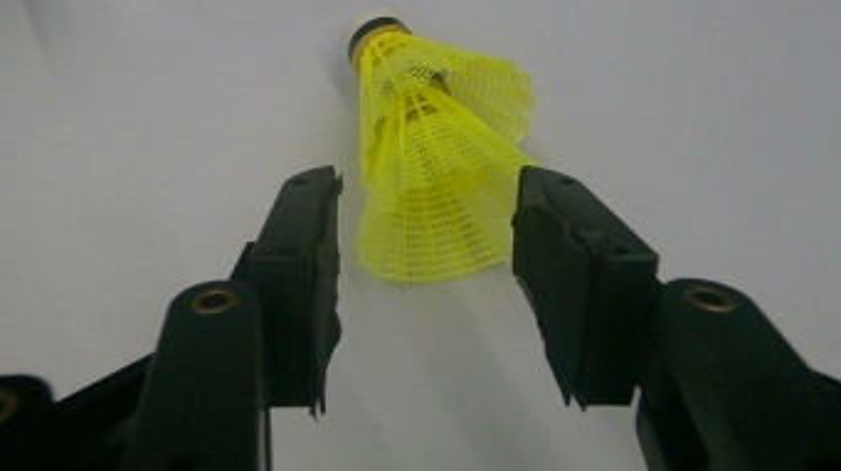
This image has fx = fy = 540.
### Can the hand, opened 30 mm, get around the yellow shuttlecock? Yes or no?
no

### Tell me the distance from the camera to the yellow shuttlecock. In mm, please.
175

